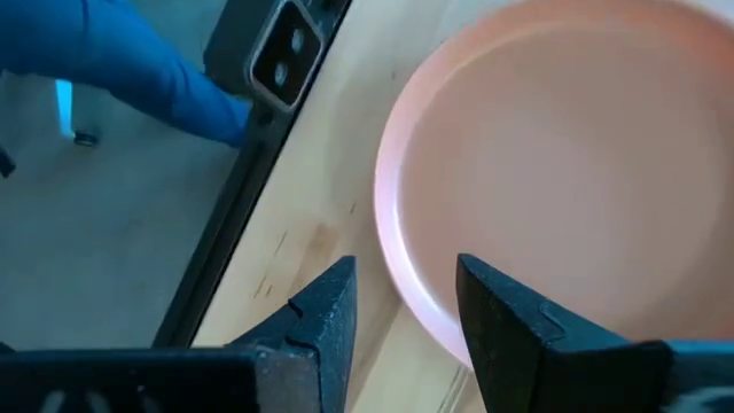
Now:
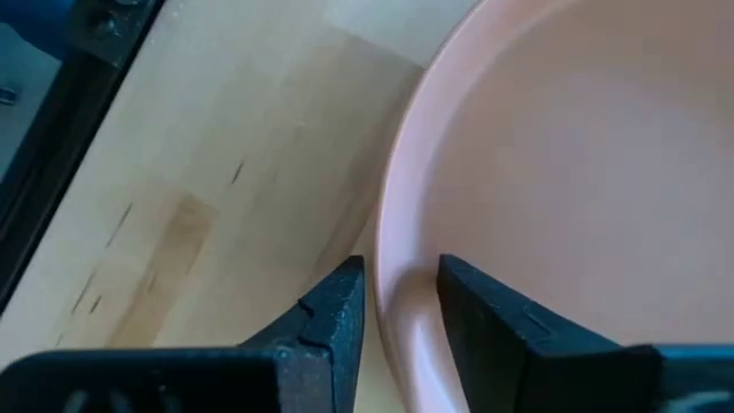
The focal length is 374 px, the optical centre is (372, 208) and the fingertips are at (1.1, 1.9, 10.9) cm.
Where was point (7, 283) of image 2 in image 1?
[216, 280]
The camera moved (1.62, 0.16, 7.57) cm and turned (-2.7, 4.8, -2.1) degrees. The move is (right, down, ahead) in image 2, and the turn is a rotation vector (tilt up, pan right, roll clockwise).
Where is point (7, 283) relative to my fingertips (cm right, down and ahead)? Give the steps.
Same point in image 1: (216, 280)
Lens distortion: small
Without the rotation = (216, 280) rotated by (2.7, -4.8, 2.1) degrees = (177, 258)
Parallax in x = 177 - 7 = 170 px
Pixels from centre = 177 - 372 = -195 px
Depth = (focal length * move right - pixels from centre * move ahead) / parallax = (374 * 1.62 - (-195) * 7.57) / 170 = (605.88 - (-1476.15)) / 170 = 2082.03 / 170 = 12.2 cm
Right of the camera: about -12.1 cm
Down from the camera: about 2.5 cm
Offset = (right, down, depth) - fingertips = (-12.1, 2.5, 12.2) - (1.1, 1.9, 10.9) = (-13.2, 0.6, 1.3) cm
Would closing now pinch that exact spot? no
